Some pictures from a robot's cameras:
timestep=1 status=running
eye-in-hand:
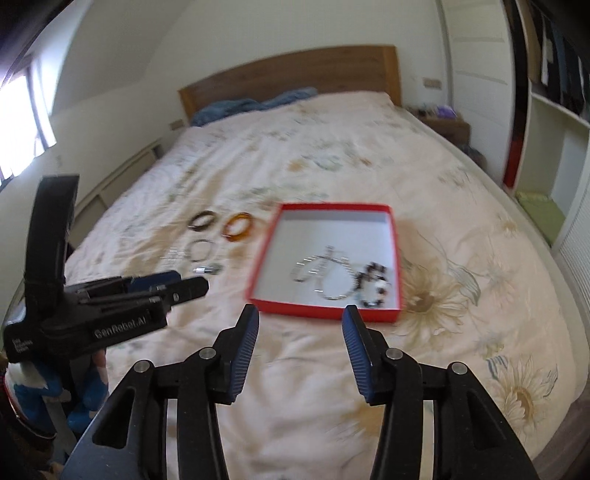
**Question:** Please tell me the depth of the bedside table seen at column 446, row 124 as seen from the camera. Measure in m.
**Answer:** About 1.226 m.

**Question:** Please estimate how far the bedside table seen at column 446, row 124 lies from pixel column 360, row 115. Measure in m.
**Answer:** About 0.801 m.

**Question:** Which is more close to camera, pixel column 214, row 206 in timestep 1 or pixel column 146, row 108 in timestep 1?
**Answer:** Pixel column 214, row 206 in timestep 1.

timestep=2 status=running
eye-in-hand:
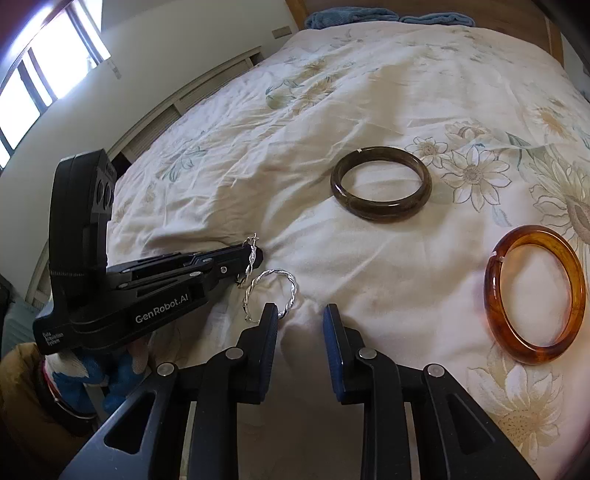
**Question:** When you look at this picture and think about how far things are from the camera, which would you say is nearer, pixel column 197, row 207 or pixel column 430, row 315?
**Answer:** Pixel column 430, row 315.

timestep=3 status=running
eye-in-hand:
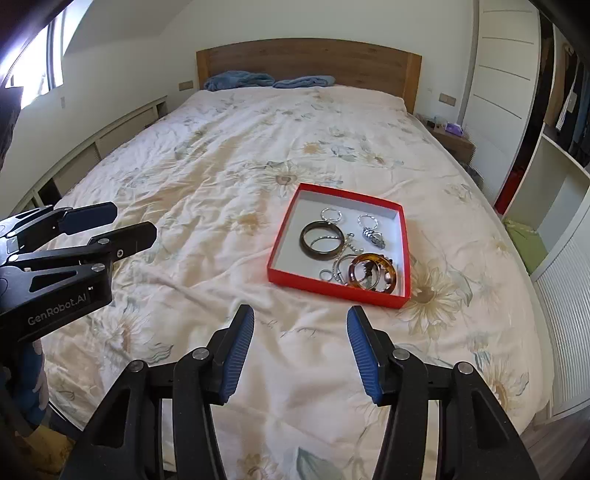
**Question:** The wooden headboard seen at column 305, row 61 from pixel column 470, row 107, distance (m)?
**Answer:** About 1.423 m.

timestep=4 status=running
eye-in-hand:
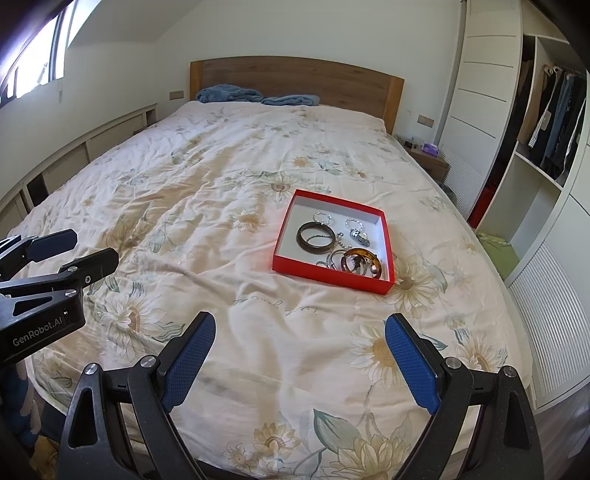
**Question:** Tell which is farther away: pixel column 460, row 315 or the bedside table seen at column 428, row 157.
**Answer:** The bedside table seen at column 428, row 157.

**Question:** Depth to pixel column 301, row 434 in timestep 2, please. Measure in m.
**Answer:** About 0.090 m.

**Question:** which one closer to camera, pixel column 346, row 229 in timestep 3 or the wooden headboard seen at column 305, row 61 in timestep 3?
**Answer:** Pixel column 346, row 229 in timestep 3.

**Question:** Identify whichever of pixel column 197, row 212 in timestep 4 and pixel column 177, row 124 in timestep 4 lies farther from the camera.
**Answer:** Pixel column 177, row 124 in timestep 4.

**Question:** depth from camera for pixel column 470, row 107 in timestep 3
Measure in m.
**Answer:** About 1.207 m.

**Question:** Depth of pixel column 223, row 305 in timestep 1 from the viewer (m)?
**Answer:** About 0.341 m.

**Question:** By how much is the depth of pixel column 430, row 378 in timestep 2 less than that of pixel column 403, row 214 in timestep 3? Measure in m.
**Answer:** 0.330 m.

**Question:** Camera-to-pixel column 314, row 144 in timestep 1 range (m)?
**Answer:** About 0.763 m.

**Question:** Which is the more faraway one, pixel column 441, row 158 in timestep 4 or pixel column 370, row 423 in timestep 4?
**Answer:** Pixel column 441, row 158 in timestep 4.

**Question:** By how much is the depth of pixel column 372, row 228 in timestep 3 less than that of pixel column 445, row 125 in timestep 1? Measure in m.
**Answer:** 0.827 m.

